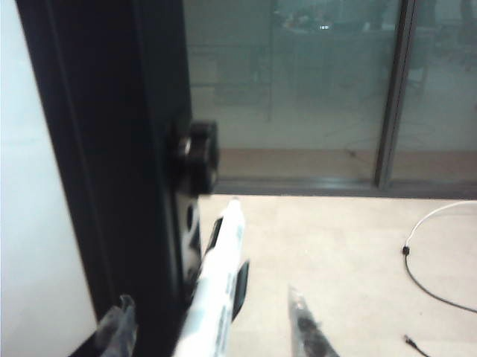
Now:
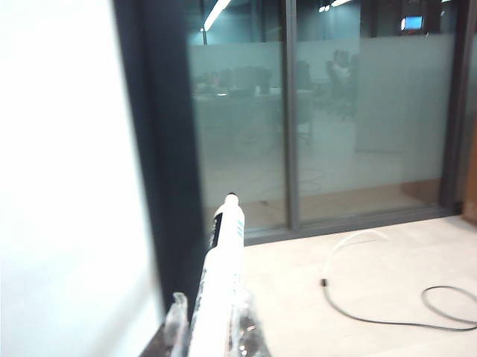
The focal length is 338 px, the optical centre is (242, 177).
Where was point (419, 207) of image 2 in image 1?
out of view
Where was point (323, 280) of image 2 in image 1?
[405, 248]
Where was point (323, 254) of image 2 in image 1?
[410, 221]
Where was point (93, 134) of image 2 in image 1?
out of view
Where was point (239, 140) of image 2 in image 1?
[334, 78]
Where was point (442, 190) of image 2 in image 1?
out of view
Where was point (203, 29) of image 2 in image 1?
out of view
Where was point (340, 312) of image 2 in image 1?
[418, 286]
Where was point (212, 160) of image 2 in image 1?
[299, 99]
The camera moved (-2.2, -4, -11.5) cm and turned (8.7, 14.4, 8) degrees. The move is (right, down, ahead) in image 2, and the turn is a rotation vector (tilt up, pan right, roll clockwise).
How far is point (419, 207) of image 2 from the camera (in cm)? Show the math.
Same point in image 1: out of view, so can't triangulate
Estimated depth: about 227.0 cm
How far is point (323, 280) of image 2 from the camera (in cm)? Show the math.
Same point in image 1: (405, 248)
Lens distortion: small
Without the rotation = (405, 248) rotated by (-8.7, -14.4, -8) degrees = (325, 278)
Disparity in x = 325 - 323 = 2 px, too small to triangulate
Estimated depth: about 167.8 cm
